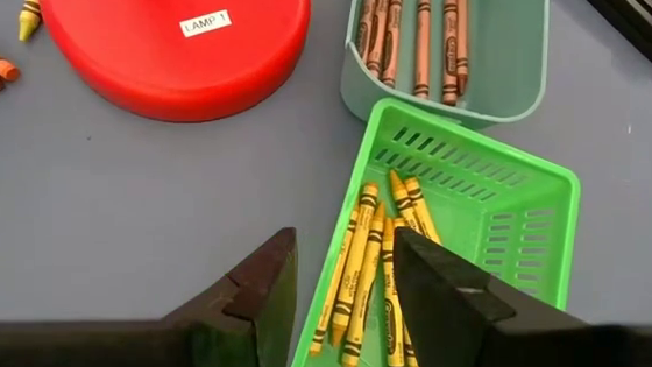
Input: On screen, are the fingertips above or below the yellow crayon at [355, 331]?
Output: above
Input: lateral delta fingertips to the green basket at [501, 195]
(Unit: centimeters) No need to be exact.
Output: 10 right
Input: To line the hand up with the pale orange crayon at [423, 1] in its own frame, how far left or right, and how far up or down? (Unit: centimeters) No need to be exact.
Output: 6 right; 8 up
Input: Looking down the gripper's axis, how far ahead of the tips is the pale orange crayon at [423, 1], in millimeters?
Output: 183
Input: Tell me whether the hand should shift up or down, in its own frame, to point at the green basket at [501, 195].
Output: down
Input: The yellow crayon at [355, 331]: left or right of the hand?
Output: right
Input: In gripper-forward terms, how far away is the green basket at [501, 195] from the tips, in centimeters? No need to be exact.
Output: 11
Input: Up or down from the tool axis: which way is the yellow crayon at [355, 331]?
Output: down
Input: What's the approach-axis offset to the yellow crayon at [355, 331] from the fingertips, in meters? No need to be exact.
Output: 0.06
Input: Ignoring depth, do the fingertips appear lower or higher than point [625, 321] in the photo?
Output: higher
